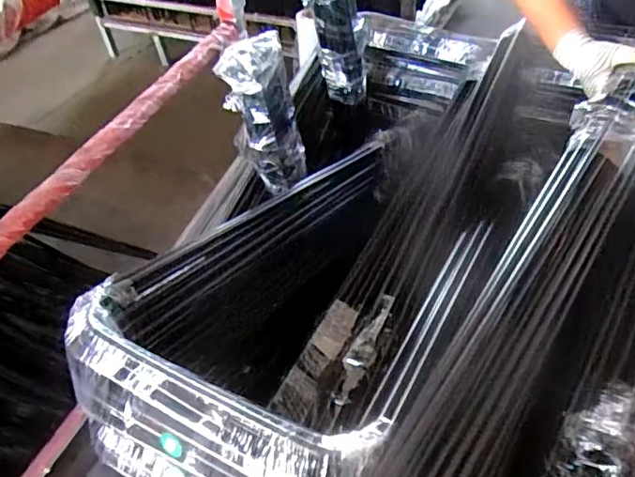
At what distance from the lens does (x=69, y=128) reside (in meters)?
2.637

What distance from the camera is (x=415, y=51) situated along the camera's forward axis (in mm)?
1119

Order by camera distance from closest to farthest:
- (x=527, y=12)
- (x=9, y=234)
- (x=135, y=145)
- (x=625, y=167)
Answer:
(x=625, y=167)
(x=9, y=234)
(x=527, y=12)
(x=135, y=145)

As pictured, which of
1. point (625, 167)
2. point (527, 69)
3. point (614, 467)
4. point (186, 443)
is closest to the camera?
point (186, 443)

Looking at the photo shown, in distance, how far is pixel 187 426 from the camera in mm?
468

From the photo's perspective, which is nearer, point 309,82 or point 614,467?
point 614,467

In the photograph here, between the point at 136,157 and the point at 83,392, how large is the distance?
147.1 centimetres

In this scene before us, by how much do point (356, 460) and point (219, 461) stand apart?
0.126 metres

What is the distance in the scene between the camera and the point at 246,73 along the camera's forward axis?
720mm

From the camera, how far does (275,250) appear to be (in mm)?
831

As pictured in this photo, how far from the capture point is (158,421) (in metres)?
0.481

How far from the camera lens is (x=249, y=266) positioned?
0.787 meters

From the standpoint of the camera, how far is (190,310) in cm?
70.5

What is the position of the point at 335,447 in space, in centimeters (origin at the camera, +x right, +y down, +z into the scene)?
(1.4, 16.4, 42.1)

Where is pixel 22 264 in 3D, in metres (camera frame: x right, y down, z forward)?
(-0.546, 0.048, 0.996)

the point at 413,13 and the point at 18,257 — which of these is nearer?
the point at 18,257

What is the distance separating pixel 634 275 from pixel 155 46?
2.484 meters

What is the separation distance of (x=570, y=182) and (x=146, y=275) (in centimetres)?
52.0

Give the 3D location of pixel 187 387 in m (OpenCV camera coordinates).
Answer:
(-0.113, 0.129, 0.465)

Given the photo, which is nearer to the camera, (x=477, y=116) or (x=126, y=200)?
(x=477, y=116)

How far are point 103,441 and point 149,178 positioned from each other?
149.0cm

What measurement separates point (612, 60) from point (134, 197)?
5.246 ft

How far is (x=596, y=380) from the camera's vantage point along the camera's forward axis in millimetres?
652
